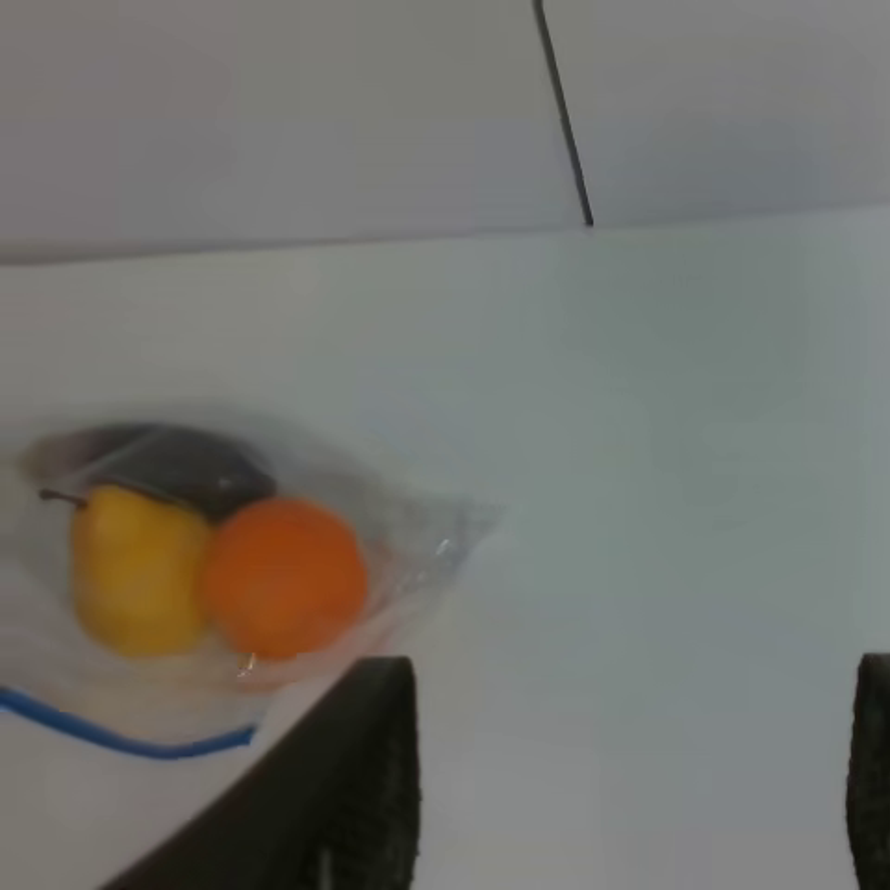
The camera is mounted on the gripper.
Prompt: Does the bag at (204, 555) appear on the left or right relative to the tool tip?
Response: Left, I think.

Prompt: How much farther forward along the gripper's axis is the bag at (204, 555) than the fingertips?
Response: That'd be 36.3 cm.

